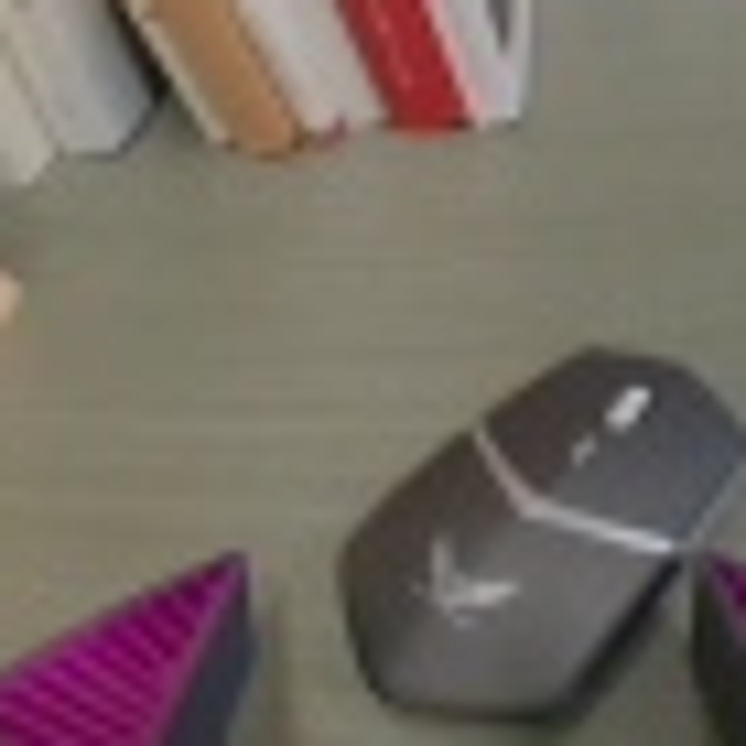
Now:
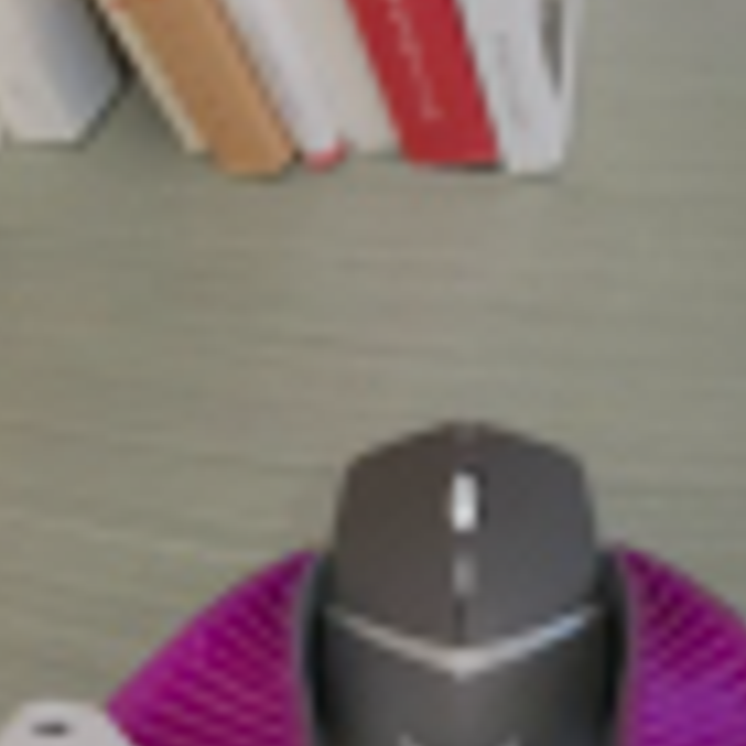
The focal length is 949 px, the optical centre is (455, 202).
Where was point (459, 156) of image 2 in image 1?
[433, 118]
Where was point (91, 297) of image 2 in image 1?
[137, 257]
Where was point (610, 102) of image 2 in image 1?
[560, 73]
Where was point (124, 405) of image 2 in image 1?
[168, 328]
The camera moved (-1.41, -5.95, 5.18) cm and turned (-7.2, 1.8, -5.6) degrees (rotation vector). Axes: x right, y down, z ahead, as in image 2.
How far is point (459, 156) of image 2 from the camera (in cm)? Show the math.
In image 1: (433, 118)
Lens distortion: small
Without the rotation = (433, 118) rotated by (7.2, -1.8, 5.6) degrees = (417, -7)
Disparity in y = -7 - 156 = -163 px
Pixels from centre = -7 - 202 = -209 px
Depth = (focal length · move down - pixels from centre · move ahead) / disparity = (949 · (-5.95) - (-209) · 5.18) / (-163) = (-5646.55 - (-1082.62)) / (-163) = -4563.93 / (-163) = 28.0 cm
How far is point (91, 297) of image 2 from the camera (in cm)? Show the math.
In image 1: (137, 257)
Lens distortion: too large to triangulate
Depth ≈ 26.0 cm
